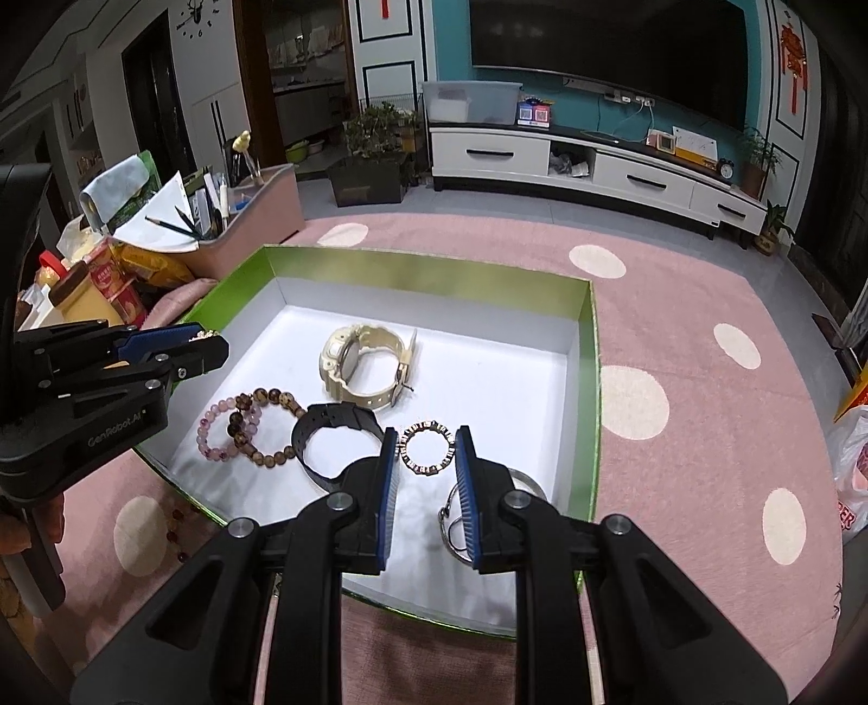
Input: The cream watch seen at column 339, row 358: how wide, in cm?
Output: about 6.1 cm
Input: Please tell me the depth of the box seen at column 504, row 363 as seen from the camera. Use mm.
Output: about 250 mm
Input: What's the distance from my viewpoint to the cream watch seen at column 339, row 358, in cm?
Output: about 21.7 cm
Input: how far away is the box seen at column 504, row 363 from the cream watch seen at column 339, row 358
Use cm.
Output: about 12.2 cm
